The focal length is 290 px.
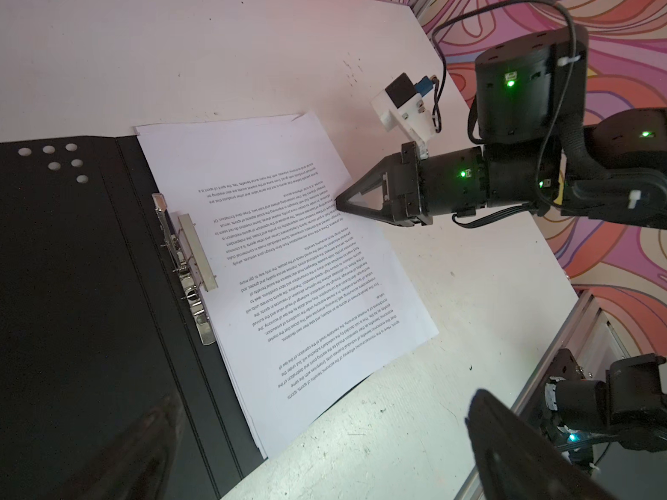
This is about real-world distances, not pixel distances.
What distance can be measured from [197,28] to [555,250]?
781mm

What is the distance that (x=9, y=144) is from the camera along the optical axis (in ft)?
0.725

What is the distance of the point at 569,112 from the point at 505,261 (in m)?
0.337

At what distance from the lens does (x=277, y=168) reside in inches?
13.52

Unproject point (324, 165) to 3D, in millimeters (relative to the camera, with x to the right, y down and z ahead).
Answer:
(-13, -105, 381)

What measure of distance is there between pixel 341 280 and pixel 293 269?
0.060m

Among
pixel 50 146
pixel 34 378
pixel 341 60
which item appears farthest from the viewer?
pixel 341 60

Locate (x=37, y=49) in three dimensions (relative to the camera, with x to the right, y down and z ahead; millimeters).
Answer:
(-279, -176, 257)

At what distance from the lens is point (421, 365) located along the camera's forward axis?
0.356 meters

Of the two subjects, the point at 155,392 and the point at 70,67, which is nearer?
the point at 155,392

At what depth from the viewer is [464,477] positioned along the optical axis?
336 mm

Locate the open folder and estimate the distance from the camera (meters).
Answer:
(21, 261), 0.202 meters

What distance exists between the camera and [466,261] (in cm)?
46.2

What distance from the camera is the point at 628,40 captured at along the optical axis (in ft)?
1.595

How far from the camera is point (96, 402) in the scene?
0.654ft

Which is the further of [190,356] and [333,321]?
[333,321]

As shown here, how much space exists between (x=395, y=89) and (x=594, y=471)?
58.3cm

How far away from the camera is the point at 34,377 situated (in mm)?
188
